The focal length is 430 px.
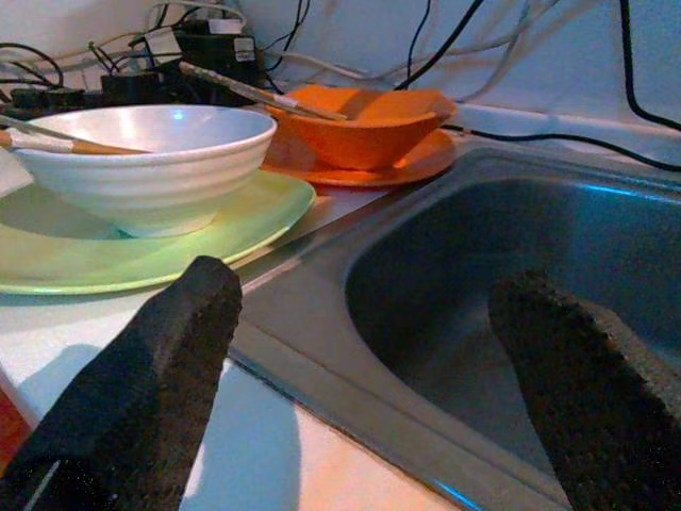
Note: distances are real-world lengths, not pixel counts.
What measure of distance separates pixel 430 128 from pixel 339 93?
16.5cm

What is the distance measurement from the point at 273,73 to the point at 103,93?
281 millimetres

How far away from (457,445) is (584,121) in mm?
446

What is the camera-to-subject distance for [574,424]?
0.07 meters

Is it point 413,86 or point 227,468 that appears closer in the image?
point 227,468

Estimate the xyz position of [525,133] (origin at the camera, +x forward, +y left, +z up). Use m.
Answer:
(0.508, -0.226, 0.137)

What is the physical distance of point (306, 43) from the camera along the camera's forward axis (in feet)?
2.17

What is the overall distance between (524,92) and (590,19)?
0.303ft

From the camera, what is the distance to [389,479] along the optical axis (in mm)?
139

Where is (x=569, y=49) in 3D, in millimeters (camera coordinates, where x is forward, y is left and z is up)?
(452, -249, 211)

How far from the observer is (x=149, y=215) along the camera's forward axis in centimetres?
24.8

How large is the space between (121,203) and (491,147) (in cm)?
40.5

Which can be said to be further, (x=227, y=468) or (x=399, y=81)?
(x=399, y=81)

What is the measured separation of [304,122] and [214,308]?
29.7 centimetres

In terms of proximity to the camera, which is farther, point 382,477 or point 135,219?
point 135,219

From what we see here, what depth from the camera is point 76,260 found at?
24.5 centimetres

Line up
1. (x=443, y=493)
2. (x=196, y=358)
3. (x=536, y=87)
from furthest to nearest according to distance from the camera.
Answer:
(x=536, y=87)
(x=443, y=493)
(x=196, y=358)

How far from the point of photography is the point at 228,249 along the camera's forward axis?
0.26 metres

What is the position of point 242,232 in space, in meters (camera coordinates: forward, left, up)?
(0.273, 0.060, 0.010)

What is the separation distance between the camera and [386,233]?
0.31 metres

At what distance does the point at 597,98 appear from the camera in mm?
456

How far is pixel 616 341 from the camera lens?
6.8cm

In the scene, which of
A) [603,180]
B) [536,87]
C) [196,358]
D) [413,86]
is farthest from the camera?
[413,86]
